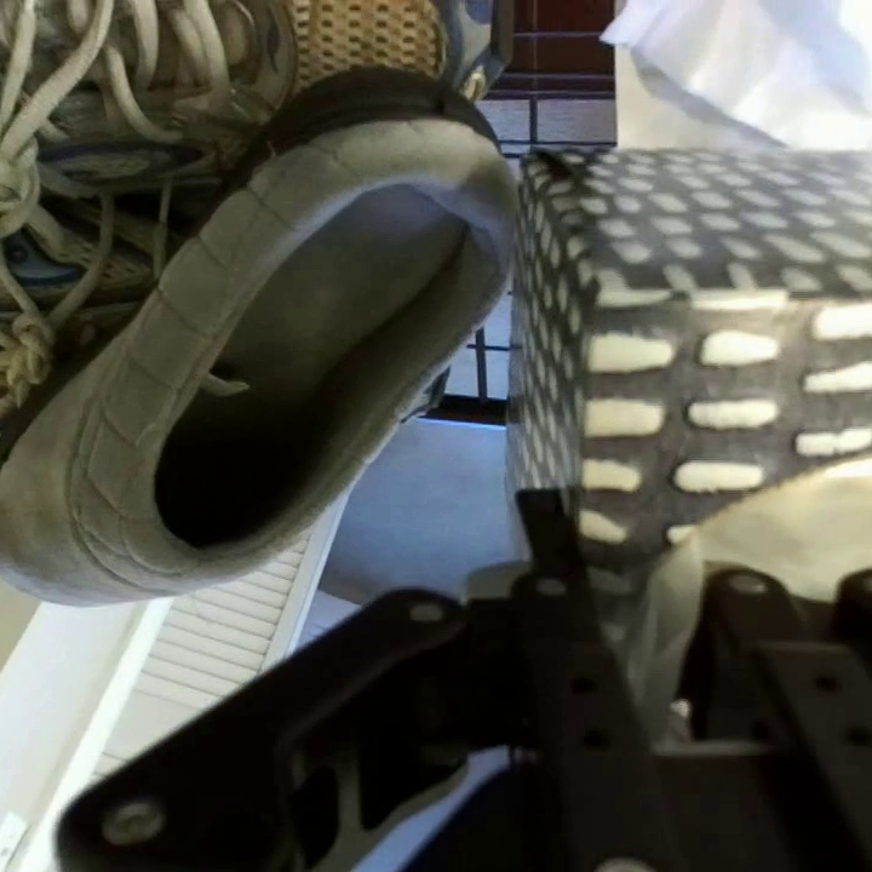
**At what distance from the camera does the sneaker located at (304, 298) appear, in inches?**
10.7 inches

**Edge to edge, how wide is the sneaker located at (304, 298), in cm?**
8.7 centimetres

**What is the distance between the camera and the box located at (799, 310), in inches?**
4.9 inches

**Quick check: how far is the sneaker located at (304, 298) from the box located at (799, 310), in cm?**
17.4 centimetres

